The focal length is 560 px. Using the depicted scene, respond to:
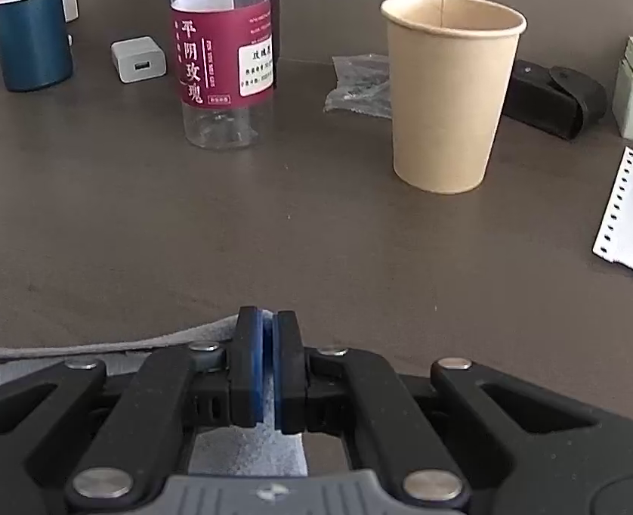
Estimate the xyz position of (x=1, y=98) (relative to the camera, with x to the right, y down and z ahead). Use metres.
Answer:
(-0.280, -0.135, 0.427)

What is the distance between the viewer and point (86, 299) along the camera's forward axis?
23.7 cm

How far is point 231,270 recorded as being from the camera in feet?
0.842

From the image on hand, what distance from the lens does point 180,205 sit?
0.298 meters

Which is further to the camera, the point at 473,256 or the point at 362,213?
the point at 362,213

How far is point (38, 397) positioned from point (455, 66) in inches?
9.42

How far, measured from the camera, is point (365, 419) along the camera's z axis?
0.077 meters

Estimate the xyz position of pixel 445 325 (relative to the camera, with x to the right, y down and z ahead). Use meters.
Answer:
(0.054, 0.029, 0.229)

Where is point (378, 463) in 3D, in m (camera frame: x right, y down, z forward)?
(0.008, 0.025, 0.065)

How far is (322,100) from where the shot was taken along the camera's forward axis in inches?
16.15

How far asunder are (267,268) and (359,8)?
28.0 cm

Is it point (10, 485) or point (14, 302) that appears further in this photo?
point (14, 302)

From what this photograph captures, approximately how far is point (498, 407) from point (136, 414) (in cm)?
5.1

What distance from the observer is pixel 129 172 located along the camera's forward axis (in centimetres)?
32.6

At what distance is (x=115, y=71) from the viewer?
1.532 feet

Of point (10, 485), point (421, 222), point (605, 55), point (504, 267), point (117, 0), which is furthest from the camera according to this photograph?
point (117, 0)

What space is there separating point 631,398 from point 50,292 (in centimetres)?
25.4

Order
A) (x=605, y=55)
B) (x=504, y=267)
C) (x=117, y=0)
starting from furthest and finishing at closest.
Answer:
(x=117, y=0), (x=605, y=55), (x=504, y=267)

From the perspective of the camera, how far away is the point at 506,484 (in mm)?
59

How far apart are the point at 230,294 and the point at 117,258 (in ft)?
0.207

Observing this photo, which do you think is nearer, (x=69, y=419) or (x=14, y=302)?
(x=69, y=419)

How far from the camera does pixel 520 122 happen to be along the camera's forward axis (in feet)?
1.251
